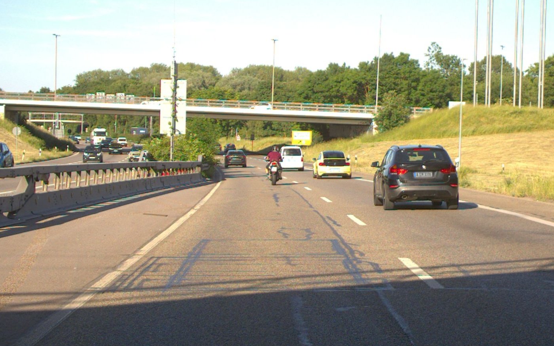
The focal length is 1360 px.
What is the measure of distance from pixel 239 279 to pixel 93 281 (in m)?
1.63

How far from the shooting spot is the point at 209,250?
64.3 feet

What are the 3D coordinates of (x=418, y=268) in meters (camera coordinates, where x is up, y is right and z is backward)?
(-1.17, 1.73, -16.64)

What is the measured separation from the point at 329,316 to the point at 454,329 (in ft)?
4.16

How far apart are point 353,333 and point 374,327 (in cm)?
35

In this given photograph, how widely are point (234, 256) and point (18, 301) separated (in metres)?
6.06

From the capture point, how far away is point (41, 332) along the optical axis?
10.9 meters

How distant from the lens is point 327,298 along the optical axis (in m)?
13.4

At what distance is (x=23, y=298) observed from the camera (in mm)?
13026

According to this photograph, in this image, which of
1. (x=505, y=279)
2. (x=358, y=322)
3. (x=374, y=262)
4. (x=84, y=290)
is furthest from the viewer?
(x=374, y=262)

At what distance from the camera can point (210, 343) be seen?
10.4 m

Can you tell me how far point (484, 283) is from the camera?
14.9m

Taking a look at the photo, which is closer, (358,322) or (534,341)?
(534,341)

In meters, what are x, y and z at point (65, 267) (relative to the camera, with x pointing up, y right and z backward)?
(-1.11, -2.51, -16.21)

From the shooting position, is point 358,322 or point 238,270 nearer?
point 358,322

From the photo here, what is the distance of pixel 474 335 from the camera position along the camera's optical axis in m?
10.8

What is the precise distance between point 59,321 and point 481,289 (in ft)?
16.0

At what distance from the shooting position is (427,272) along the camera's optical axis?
16.2 metres

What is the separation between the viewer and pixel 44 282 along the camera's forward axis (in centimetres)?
1447

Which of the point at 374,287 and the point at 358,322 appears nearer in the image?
the point at 358,322

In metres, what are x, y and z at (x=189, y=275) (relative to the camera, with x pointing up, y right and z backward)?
(-1.17, -1.01, -15.71)

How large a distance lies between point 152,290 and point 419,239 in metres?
8.34

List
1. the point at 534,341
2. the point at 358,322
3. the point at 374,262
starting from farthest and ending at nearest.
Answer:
the point at 374,262 > the point at 358,322 > the point at 534,341
